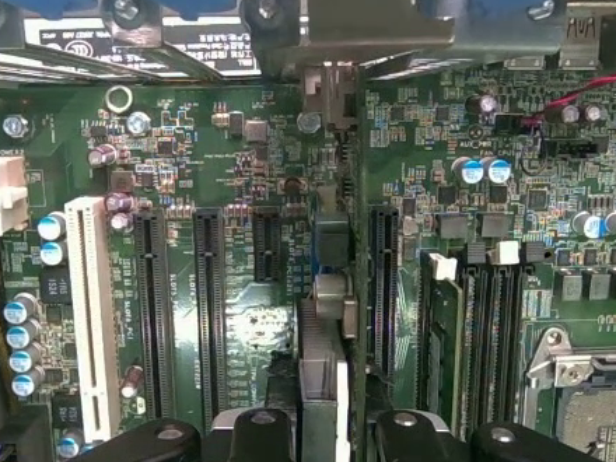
the surface at (577, 41) observed depth:
17cm
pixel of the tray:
not in view
the green motherboard located at (228, 156) depth value:
19cm
bare CPU socket position in the image:
(613, 387)
the surface at (280, 39) distance to camera:
8cm
